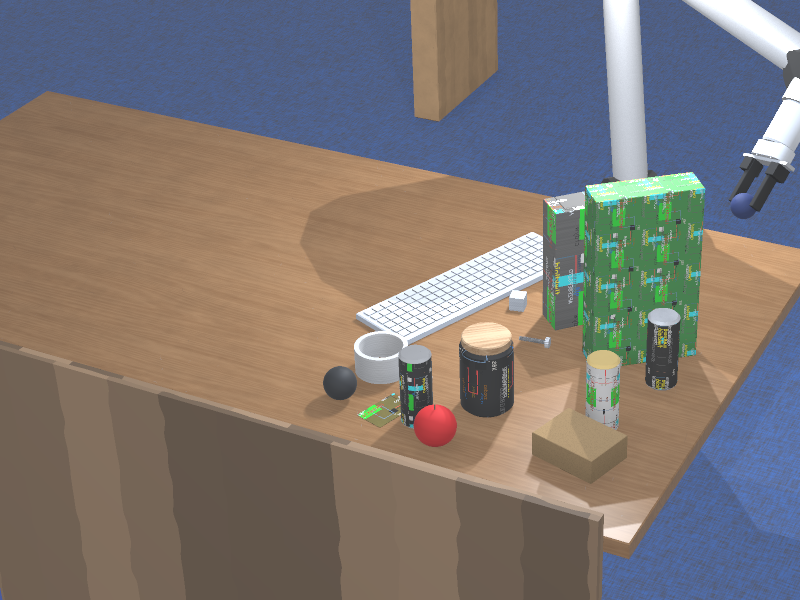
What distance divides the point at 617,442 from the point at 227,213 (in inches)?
43.64

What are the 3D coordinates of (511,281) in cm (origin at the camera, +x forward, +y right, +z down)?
(328.1, 20.3, -3.4)

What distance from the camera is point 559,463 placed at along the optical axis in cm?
281.4

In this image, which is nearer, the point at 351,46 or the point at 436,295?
the point at 436,295

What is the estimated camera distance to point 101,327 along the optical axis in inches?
127.15

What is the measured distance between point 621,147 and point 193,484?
1.046 m

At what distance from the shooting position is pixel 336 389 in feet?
9.746

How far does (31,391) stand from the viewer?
9.542 ft

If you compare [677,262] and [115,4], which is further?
[115,4]

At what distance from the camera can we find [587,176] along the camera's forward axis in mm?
5171

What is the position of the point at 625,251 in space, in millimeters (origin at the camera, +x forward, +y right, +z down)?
(2944, 368, -79)

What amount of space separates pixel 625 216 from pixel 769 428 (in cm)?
133.7

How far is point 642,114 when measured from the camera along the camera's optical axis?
3.299 meters

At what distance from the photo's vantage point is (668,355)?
2.953 m

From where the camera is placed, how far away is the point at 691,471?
395.8cm

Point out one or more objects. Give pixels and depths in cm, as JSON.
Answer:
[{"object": "jar", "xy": [486, 369], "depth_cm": 289.0}, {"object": "ball", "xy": [742, 206], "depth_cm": 291.2}]

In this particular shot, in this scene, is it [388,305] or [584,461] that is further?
[388,305]

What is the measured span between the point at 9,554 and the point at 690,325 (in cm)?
124.6
